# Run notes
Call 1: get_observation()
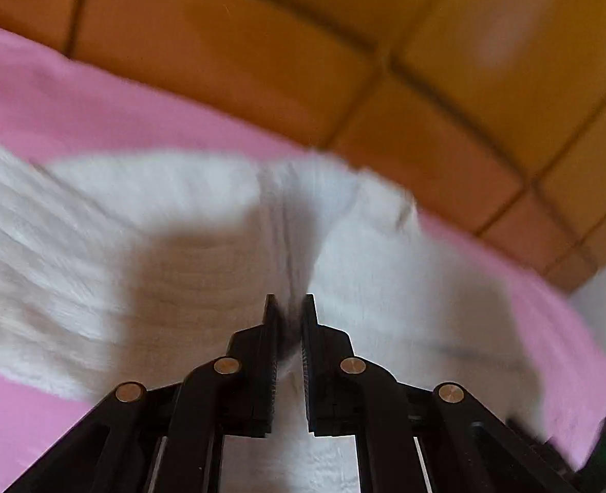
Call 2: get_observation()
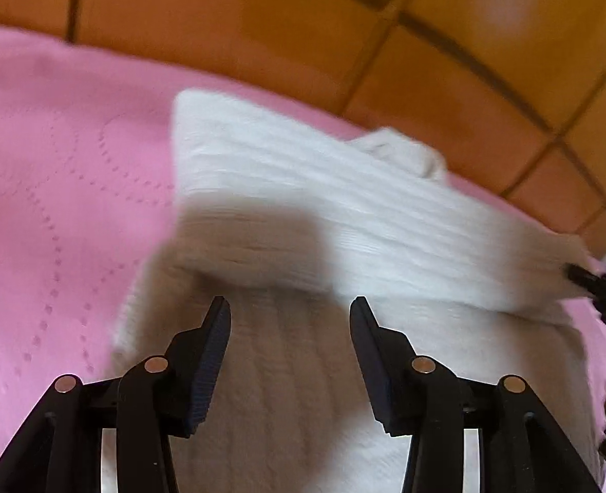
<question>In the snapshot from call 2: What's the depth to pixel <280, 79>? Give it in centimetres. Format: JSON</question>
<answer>{"estimate_cm": 34.1}</answer>
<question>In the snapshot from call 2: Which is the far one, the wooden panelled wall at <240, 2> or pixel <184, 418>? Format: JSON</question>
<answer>{"estimate": "wooden panelled wall at <240, 2>"}</answer>
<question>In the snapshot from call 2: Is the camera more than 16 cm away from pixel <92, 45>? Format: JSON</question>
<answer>{"estimate": true}</answer>
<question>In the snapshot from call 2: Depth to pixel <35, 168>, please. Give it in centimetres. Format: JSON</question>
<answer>{"estimate_cm": 13.5}</answer>
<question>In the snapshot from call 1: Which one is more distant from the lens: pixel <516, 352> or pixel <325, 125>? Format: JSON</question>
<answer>{"estimate": "pixel <325, 125>"}</answer>
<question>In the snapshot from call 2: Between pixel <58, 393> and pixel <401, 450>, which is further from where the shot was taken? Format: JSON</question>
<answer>{"estimate": "pixel <401, 450>"}</answer>
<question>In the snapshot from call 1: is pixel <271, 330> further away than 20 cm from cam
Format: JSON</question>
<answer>{"estimate": false}</answer>
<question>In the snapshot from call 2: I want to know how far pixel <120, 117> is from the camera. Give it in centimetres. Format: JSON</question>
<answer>{"estimate_cm": 19.6}</answer>
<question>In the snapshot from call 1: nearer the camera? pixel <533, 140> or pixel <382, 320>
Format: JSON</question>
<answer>{"estimate": "pixel <382, 320>"}</answer>
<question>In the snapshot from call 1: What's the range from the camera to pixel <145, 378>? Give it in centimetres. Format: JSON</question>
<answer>{"estimate_cm": 12.3}</answer>
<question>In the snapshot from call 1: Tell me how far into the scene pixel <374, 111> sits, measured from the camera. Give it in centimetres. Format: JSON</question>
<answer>{"estimate_cm": 38.3}</answer>
